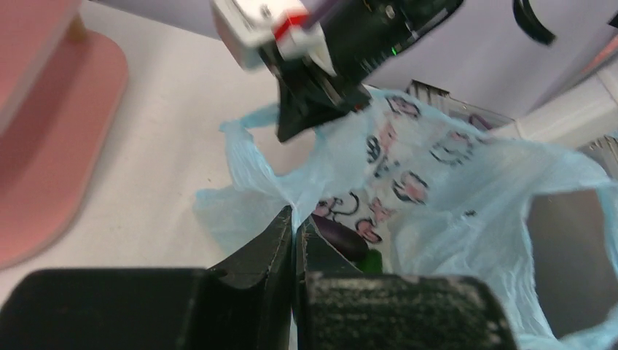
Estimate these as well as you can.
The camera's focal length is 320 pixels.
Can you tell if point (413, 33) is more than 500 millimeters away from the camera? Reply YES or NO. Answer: NO
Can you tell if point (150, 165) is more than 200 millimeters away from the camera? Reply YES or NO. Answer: YES
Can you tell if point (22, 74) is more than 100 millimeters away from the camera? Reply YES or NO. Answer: YES
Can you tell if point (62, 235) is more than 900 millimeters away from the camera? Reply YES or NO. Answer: NO
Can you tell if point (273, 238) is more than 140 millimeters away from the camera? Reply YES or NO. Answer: NO
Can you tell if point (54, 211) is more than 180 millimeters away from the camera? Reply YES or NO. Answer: YES
